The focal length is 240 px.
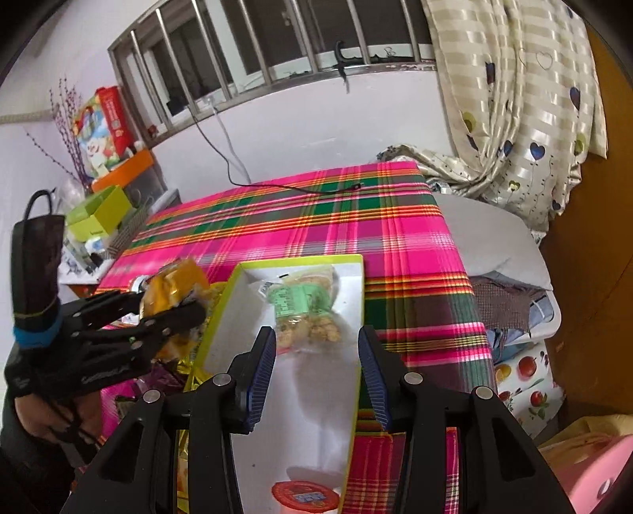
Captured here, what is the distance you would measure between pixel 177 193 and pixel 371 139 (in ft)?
2.53

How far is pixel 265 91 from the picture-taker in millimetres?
558

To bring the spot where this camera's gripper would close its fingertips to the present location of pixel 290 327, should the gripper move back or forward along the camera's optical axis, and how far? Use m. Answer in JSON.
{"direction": "forward", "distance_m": 0.067}

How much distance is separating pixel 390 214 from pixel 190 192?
82.5 cm

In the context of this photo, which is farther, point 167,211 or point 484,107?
point 167,211

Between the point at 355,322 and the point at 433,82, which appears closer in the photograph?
the point at 355,322

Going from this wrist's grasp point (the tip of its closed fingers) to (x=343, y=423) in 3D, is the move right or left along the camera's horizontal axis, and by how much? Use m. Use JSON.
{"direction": "right", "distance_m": 0.022}

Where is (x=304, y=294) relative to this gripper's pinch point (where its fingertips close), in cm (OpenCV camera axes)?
(-1.1, -1.5, 7.4)

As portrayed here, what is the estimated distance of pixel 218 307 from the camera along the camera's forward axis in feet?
0.82

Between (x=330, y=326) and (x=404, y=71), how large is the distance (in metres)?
0.66

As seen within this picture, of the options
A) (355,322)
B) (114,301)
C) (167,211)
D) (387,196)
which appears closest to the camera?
(114,301)

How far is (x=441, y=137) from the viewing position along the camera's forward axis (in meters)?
0.56

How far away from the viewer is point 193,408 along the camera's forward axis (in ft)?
0.20

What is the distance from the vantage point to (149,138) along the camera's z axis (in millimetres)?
698

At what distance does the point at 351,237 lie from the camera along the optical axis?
0.33 meters

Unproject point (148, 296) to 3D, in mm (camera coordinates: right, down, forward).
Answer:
(-123, 20, 148)

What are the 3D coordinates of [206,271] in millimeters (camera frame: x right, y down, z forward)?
(-172, 4, 356)

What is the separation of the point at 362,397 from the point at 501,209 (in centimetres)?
66.4

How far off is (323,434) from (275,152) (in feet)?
2.42

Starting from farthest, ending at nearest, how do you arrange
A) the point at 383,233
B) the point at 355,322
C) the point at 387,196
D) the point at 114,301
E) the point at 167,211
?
1. the point at 167,211
2. the point at 387,196
3. the point at 383,233
4. the point at 355,322
5. the point at 114,301

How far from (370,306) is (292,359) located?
0.314 ft

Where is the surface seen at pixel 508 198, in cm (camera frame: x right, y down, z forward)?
(58.2, -21.3, 54.1)

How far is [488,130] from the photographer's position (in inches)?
16.49

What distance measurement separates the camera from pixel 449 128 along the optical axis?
52.9 cm

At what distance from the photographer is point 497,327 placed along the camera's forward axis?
16.04 inches

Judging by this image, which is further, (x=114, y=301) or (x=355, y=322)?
(x=355, y=322)

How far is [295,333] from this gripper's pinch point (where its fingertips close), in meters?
0.07
